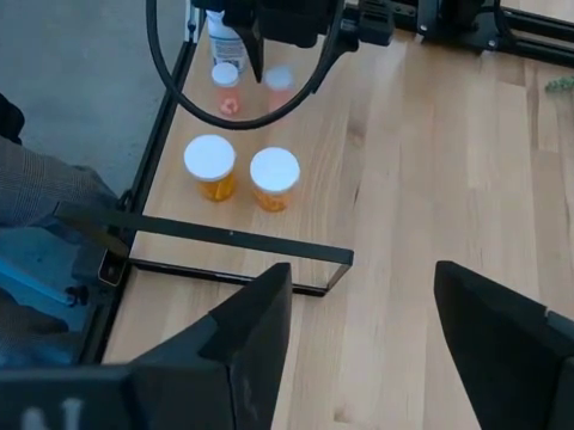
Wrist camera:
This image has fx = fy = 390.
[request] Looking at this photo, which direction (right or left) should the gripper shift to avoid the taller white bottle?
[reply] Right.
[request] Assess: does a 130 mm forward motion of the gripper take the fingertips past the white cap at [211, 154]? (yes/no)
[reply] No.
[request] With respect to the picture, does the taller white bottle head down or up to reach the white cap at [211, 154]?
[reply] Down.
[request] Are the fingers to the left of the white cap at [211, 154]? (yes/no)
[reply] No.
